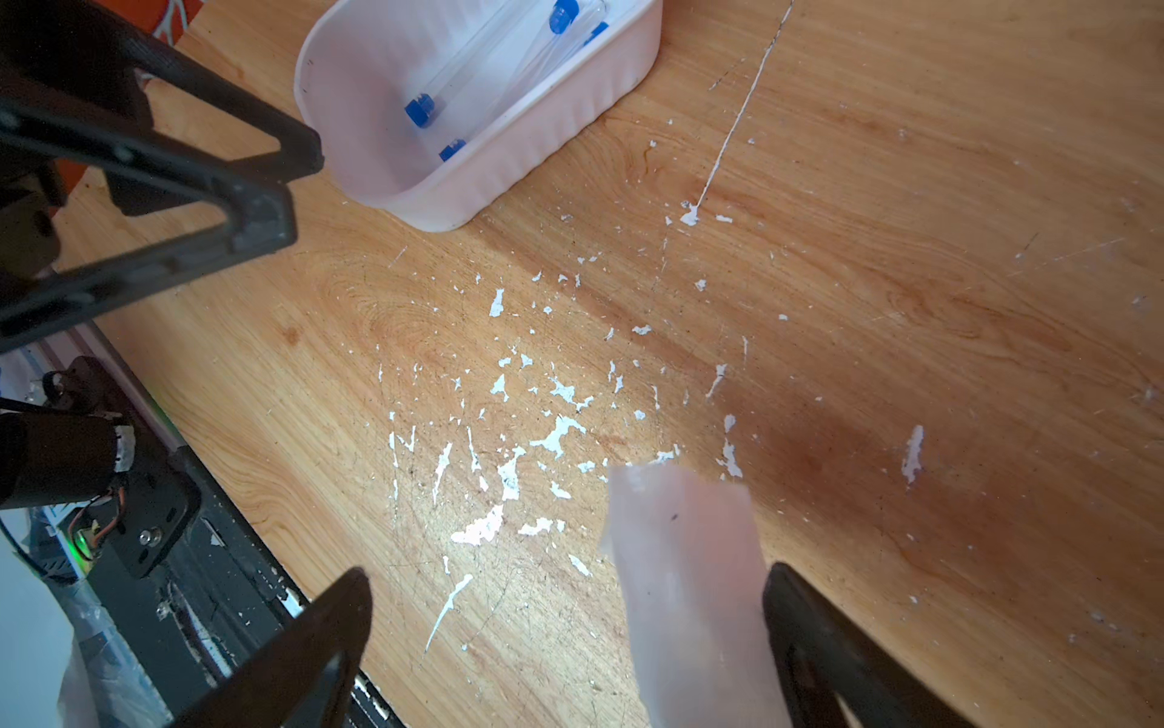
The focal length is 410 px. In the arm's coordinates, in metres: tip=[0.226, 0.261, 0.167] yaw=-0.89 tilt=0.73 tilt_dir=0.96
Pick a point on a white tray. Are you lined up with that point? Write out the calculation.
White tray: pixel (377, 47)
Going straight down, the gripper lands at: (632, 510)
Error right in the picture ≈ -0.177 m
Error up in the picture ≈ 0.307 m
Picture right, in the arm's axes = (cos(yaw), sin(yaw)) = (cos(-0.89), sin(-0.89)) = (0.629, -0.777)
Picture up, in the arm's axes = (-sin(yaw), cos(yaw)) = (0.777, 0.629)
Move = error right * picture right + error up * picture up = -0.177 * (0.629, -0.777) + 0.307 * (0.777, 0.629) = (0.127, 0.331) m
Target = tip + move = (0.226, 0.261) + (0.127, 0.331) = (0.353, 0.592) m
Length of the move = sqrt(0.127^2 + 0.331^2) = 0.355 m
Lined up (within 0.02 m)? 0.355 >= 0.02, so no
